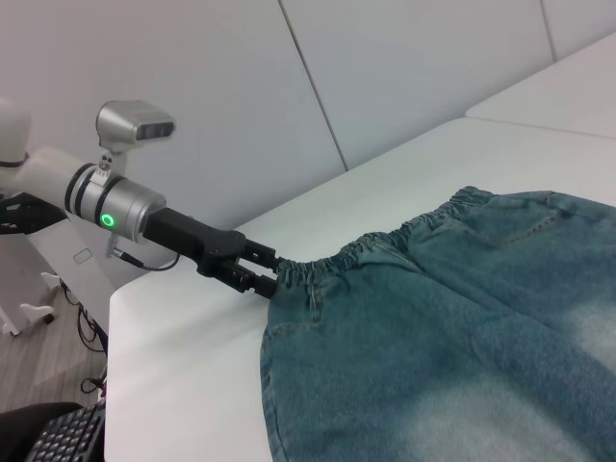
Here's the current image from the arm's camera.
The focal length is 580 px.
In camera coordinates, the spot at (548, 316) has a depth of 0.429 m.
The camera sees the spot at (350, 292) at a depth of 0.574 m.
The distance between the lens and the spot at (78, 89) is 0.787 m.
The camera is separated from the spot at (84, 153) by 0.813 m.
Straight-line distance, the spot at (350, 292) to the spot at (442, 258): 0.094 m.
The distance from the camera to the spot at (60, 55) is 0.767 m.
